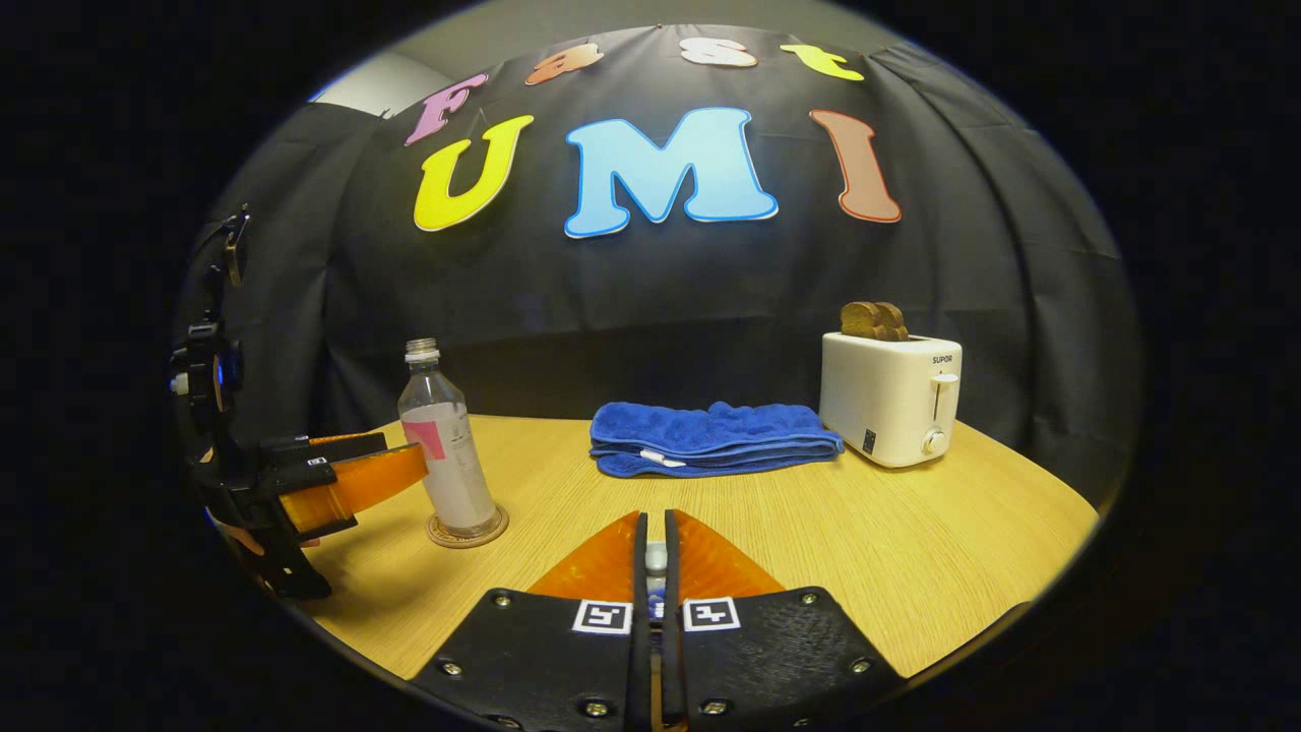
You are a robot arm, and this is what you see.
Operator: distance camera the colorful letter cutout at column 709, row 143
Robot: 0.463 metres
